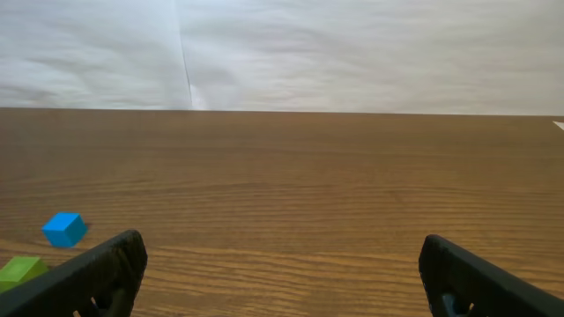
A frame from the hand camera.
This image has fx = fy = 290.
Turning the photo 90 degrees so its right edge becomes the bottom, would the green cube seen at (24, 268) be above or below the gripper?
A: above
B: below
A
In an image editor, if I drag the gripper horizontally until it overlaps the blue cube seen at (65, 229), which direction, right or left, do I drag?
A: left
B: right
A
